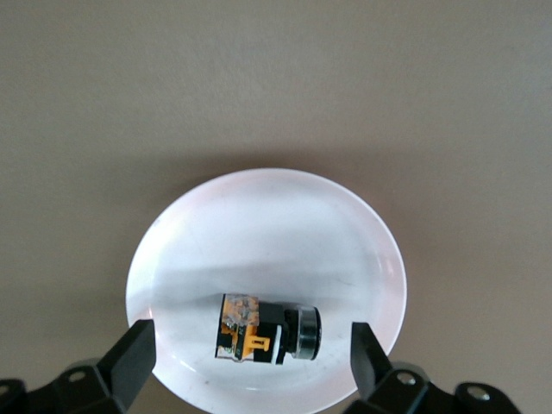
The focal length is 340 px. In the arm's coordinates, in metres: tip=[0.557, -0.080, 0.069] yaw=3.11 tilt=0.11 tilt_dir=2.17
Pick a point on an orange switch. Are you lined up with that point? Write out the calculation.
Orange switch: pixel (268, 332)
Spot straight below the gripper: (254, 273)
Offset right in the picture: about 0.008 m
Offset up in the picture: about -0.026 m
Picture right, in the arm's axes = (cos(yaw), sin(yaw)) = (cos(3.11), sin(3.11)) = (-1.000, 0.032)
Picture up, in the arm's axes = (-sin(yaw), cos(yaw)) = (-0.032, -1.000)
Move = offset right * picture right + offset up * picture up = 0.008 * (-1.000, 0.032) + (-0.026) * (-0.032, -1.000) = (-0.007, 0.026) m
New position = tip + move = (0.557, -0.080) + (-0.007, 0.026) = (0.550, -0.054) m
Length of the move = sqrt((-0.007)^2 + 0.026^2) = 0.027 m
Lined up (within 0.02 m)? 0.027 >= 0.02, so no
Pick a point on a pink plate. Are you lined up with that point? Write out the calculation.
Pink plate: pixel (268, 234)
Spot straight below the gripper: (254, 273)
Offset right in the picture: about 0.010 m
Offset up in the picture: about 0.028 m
Picture right, in the arm's axes = (cos(yaw), sin(yaw)) = (cos(3.11), sin(3.11)) = (-1.000, 0.032)
Picture up, in the arm's axes = (-sin(yaw), cos(yaw)) = (-0.032, -1.000)
Move = offset right * picture right + offset up * picture up = 0.010 * (-1.000, 0.032) + 0.028 * (-0.032, -1.000) = (-0.011, -0.028) m
New position = tip + move = (0.557, -0.080) + (-0.011, -0.028) = (0.546, -0.108) m
Length of the move = sqrt((-0.011)^2 + (-0.028)^2) = 0.030 m
Lined up (within 0.02 m)? 0.030 >= 0.02, so no
